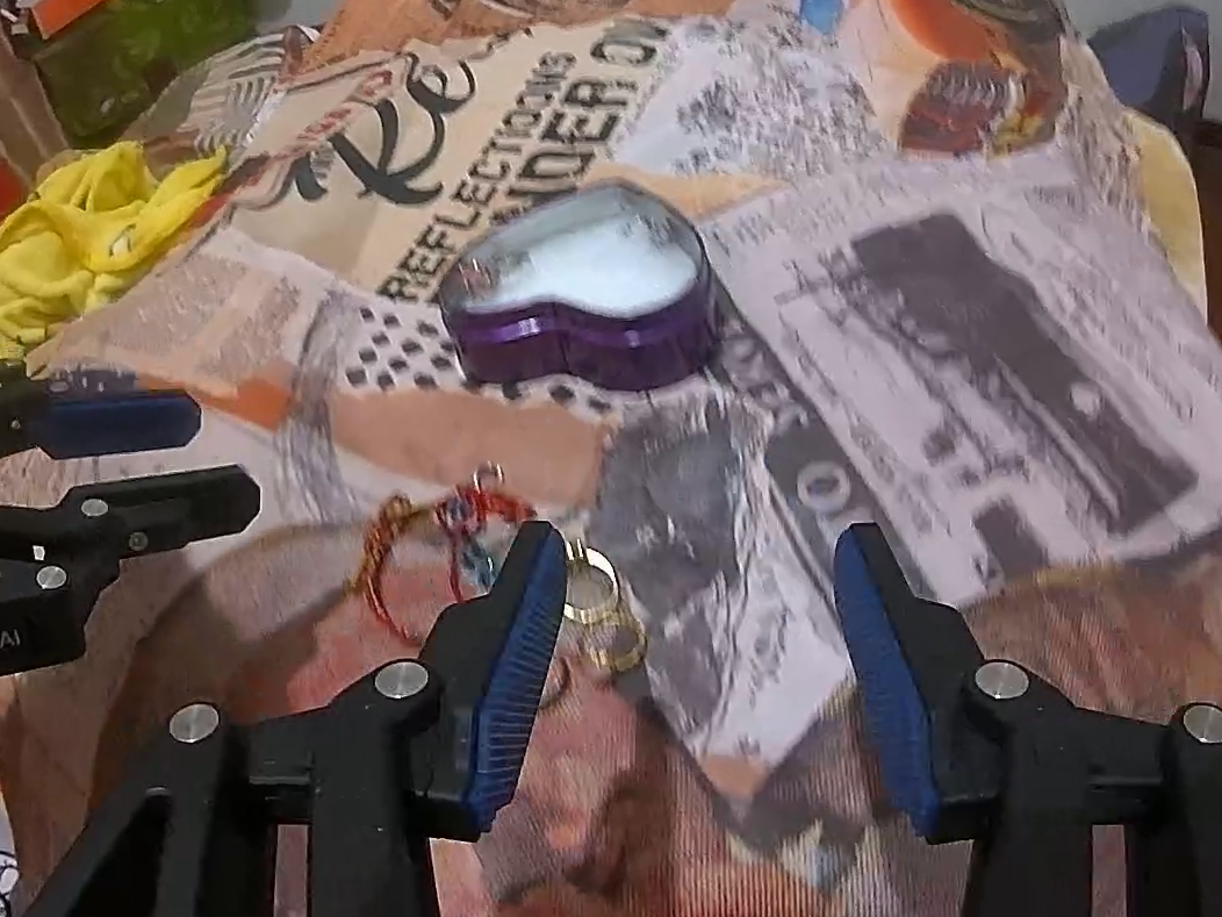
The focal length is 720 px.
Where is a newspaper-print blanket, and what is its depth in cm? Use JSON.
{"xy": [1006, 356], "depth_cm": 24.6}
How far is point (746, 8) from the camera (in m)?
0.61
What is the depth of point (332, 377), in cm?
26.2
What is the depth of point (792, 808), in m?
0.15
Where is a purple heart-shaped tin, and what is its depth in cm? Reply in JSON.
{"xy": [588, 350], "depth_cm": 24.3}
